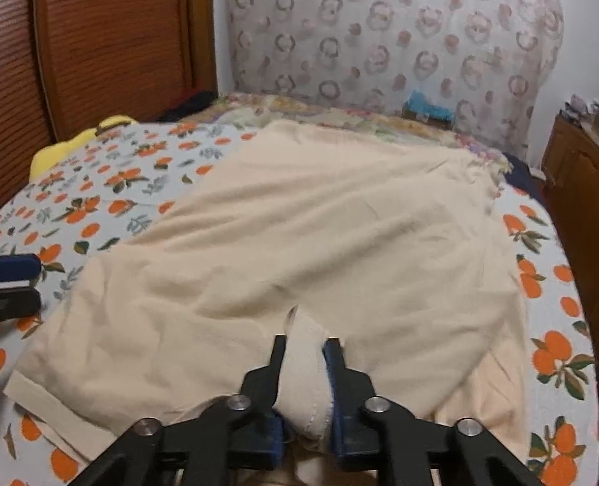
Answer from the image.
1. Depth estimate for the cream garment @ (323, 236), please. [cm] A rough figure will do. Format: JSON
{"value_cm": 20}
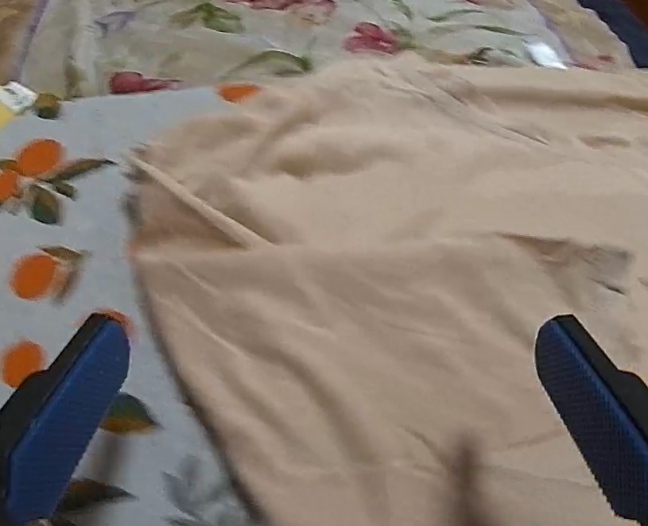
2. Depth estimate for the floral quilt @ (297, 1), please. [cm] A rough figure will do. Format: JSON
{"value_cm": 77}
